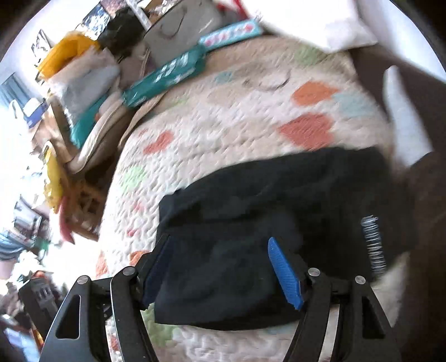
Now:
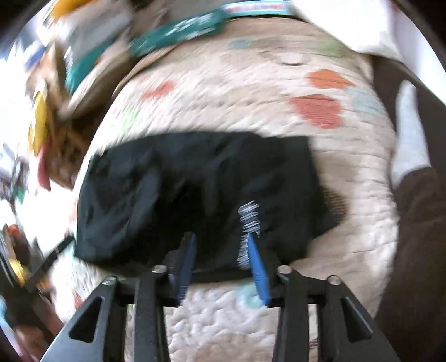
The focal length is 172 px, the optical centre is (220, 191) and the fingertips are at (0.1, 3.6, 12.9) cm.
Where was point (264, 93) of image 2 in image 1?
[254, 128]
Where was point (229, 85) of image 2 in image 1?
[220, 127]
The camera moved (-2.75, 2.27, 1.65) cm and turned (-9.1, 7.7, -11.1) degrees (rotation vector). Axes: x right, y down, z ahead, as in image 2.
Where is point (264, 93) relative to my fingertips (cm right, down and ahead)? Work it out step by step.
Same point in image 1: (254, 128)
Lens distortion: too large to triangulate
Depth ≈ 24.1 cm
Right of the camera ≈ 7.2 cm
Down from the camera ≈ -16.0 cm
Offset = (right, down, depth) - fingertips = (7.2, -16.0, 24.1) - (0.1, 3.6, 12.9) = (7.1, -19.6, 11.2) cm
Between the fingers? no
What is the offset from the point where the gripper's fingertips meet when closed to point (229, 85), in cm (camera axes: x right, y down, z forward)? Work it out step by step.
Same point in image 1: (220, 127)
Lens distortion: noticeable, but triangulation still works here
With the camera's turn undone = (220, 127) rotated by (9.1, -7.7, 11.1) degrees = (212, 92)
Parallax in x = 212 - 229 = -17 px
Pixels from centre = 212 - 220 = -8 px
Depth = (focal length * move right - pixels from centre * move ahead) / parallax = (172 * (-2.75) - (-8) * 1.65) / (-17) = (-473 - (-13.2)) / (-17) = -459.8 / (-17) = 27.0 cm
Right of the camera ≈ 1.7 cm
Down from the camera ≈ -19.5 cm
Offset = (right, down, depth) - fingertips = (1.7, -19.5, 27.0) - (0.1, 3.6, 12.9) = (1.6, -23.1, 14.1) cm
Between the fingers? no
